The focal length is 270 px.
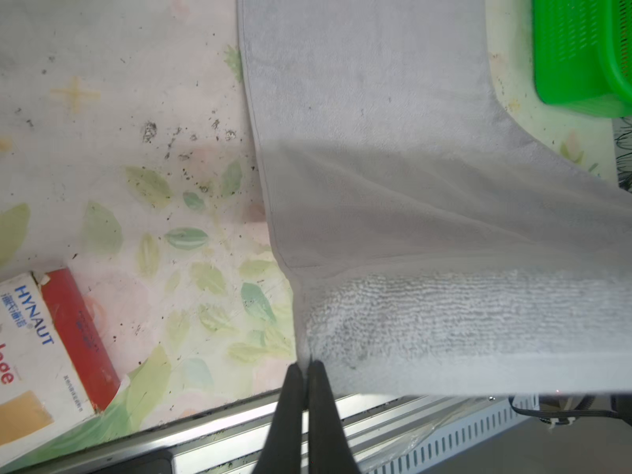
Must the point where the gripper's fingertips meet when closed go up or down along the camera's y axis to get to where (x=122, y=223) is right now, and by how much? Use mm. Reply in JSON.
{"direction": "up", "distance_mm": 59}

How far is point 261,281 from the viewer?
0.882ft

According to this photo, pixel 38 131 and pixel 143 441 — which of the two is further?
pixel 143 441

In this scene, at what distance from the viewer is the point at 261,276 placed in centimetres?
26.9

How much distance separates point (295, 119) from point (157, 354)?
24.9 cm

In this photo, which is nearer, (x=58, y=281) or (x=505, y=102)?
(x=58, y=281)

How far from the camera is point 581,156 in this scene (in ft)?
1.534

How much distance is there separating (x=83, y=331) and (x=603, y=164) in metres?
0.773

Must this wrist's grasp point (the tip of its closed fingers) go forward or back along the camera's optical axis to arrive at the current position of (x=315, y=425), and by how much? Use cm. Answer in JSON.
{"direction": "back", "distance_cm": 2.8}

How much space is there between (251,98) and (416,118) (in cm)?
20.0

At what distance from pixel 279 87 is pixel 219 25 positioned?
0.252ft

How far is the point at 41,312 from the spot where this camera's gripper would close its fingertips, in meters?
0.195

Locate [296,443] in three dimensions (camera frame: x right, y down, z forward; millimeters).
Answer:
(-5, 45, 64)

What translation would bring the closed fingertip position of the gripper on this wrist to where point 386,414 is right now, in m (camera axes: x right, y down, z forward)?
(0.087, 0.147, 0.228)

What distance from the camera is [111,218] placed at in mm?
222

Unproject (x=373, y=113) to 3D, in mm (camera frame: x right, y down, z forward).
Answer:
(66, -136, 309)

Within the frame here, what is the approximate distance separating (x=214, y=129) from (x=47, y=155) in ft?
0.435

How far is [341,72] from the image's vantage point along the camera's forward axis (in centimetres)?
29.7

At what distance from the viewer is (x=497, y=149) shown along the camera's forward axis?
1.206 ft

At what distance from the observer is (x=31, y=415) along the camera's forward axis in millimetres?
172

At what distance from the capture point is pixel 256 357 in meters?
0.268

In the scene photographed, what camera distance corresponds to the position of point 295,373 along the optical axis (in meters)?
0.087

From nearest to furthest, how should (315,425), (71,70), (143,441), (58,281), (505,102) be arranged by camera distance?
(315,425), (58,281), (71,70), (143,441), (505,102)

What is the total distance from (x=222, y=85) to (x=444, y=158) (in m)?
0.273

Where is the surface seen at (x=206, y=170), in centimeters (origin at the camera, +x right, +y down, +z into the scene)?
(-10.5, -6.0, 24.9)

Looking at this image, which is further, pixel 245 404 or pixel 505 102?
pixel 505 102

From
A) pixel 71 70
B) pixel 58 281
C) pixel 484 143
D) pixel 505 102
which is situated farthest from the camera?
pixel 505 102
